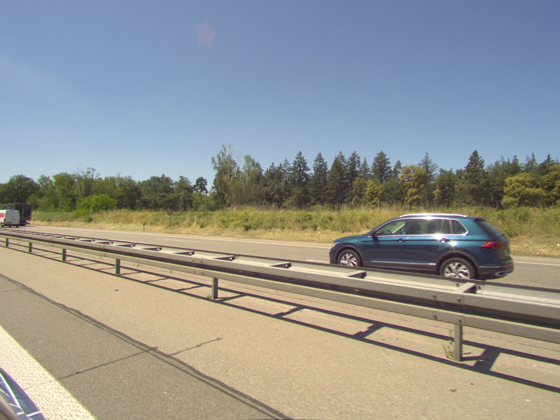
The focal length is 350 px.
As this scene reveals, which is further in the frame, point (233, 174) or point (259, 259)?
point (233, 174)

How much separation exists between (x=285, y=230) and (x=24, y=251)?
20659 millimetres

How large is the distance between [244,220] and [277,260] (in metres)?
24.7

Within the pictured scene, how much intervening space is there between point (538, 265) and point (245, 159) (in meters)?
66.8

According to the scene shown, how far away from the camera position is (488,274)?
7099 mm

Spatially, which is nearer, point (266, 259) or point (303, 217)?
point (266, 259)

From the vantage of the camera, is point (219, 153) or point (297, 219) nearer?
point (297, 219)

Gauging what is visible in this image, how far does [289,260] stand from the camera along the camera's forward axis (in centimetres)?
1319

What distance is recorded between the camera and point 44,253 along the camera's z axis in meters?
13.7

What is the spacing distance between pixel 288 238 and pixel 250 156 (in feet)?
154

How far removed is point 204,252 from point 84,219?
193 ft

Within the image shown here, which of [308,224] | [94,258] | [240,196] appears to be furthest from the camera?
[240,196]

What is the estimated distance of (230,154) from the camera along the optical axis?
7030 cm

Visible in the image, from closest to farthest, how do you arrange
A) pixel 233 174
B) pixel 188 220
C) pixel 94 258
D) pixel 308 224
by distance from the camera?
pixel 94 258
pixel 308 224
pixel 188 220
pixel 233 174

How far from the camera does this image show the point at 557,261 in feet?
21.0

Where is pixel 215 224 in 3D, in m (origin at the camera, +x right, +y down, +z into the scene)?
(-7.27, 1.63, 39.32)

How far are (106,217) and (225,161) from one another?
23.2 metres

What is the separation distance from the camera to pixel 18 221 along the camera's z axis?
49624mm

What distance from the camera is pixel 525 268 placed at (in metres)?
6.68

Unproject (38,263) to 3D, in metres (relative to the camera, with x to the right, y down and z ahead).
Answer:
(-7.55, 1.61, 10.96)

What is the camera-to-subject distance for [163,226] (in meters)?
46.1

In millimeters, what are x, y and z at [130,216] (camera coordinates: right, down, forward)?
(-24176, 974, 56427)

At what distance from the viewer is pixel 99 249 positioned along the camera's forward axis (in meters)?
8.72
